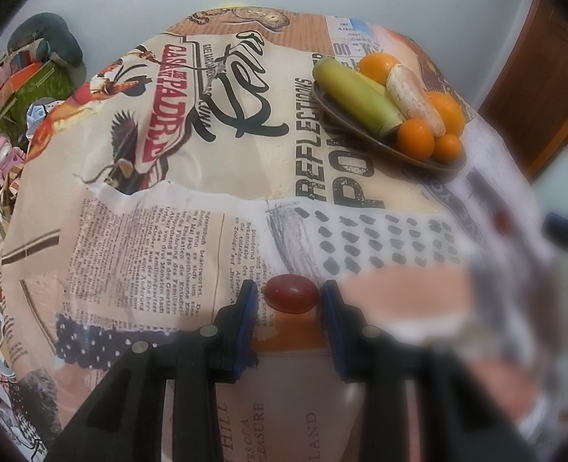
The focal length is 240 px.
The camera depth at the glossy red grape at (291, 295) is 11.3 cm.
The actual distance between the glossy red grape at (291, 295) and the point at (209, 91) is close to 20.0 cm.
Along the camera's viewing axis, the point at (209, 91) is 19.1 cm out.
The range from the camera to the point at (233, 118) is 19.9 cm.
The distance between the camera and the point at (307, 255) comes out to 14.1 cm.
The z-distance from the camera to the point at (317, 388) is 9.9 cm.
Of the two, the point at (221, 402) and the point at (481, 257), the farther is the point at (481, 257).
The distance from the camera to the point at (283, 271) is 13.7 cm.
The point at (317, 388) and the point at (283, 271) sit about 7.0 cm from each other.
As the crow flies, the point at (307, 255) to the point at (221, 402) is 9.7 cm.
